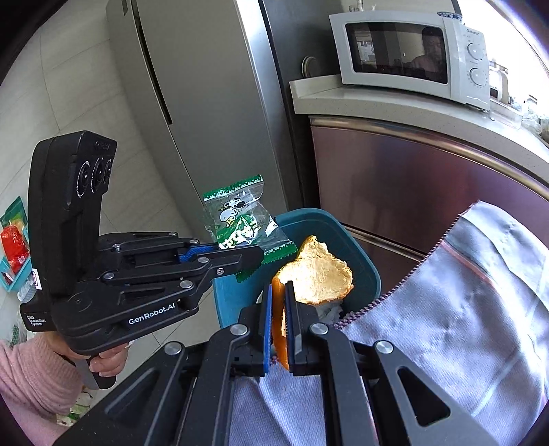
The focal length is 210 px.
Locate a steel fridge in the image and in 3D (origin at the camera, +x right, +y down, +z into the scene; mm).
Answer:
(206, 103), at (-193, -374, 474)

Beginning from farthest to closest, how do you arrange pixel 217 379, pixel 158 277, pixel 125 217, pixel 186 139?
pixel 125 217, pixel 186 139, pixel 158 277, pixel 217 379

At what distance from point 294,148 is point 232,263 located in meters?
0.469

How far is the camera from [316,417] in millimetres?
96

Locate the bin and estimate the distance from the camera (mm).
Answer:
(364, 261), 240 mm

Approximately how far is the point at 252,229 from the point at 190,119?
607 millimetres

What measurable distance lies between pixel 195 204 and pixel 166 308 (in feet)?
3.426

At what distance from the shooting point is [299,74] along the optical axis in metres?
0.426

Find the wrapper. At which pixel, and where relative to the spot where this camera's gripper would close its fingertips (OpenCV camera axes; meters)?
(240, 220), offset (-0.029, -0.051, 0.035)

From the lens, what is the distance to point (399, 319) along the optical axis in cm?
13.1

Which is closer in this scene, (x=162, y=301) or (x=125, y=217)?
(x=162, y=301)

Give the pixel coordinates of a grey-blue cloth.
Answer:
(463, 309)

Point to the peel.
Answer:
(319, 274)

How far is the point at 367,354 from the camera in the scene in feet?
0.222

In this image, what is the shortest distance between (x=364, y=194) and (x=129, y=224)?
1273 millimetres

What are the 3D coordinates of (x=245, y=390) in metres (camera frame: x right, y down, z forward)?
(-0.021, 0.106, 0.118)

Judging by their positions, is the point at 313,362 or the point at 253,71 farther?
the point at 253,71

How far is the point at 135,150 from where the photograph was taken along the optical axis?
3.094ft

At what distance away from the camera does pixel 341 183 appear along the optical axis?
52.0 centimetres

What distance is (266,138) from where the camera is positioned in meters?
0.453

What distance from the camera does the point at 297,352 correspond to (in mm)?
71

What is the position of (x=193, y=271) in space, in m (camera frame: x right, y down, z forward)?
(-0.048, 0.019, 0.115)
